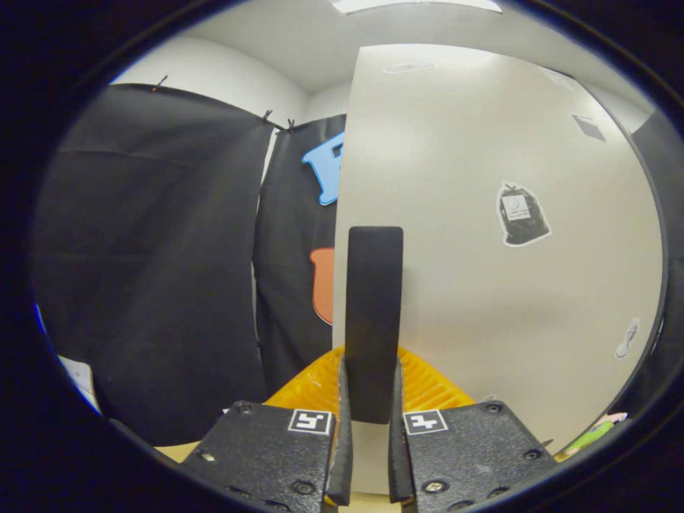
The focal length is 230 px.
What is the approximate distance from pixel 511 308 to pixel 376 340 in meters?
0.086

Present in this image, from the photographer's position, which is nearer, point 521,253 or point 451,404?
point 451,404

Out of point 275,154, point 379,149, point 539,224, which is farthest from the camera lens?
point 275,154

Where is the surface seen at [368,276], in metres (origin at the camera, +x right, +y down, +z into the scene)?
(0.014, 0.012, 0.122)

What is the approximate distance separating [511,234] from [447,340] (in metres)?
0.087

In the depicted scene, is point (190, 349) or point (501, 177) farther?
point (190, 349)

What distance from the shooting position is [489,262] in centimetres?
11.7

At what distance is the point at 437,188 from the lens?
0.444 feet

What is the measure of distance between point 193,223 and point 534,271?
601 millimetres

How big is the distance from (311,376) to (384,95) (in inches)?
10.36

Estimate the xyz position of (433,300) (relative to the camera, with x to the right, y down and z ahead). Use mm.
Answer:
(56, 31, 129)

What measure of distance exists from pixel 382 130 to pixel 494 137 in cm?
9.1

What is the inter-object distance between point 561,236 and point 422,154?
0.119 meters

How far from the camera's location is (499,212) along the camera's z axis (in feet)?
0.385

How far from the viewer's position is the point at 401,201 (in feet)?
0.475

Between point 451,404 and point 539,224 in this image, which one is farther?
point 539,224

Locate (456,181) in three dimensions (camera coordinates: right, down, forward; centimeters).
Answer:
(7.5, -5.8, 13.0)

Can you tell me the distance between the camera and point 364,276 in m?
0.123

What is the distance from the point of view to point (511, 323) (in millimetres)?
106

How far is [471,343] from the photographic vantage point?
0.116 meters

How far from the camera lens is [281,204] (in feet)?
3.177

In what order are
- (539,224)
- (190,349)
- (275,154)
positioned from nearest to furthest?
(539,224), (190,349), (275,154)

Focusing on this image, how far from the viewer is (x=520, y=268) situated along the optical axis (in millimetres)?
108
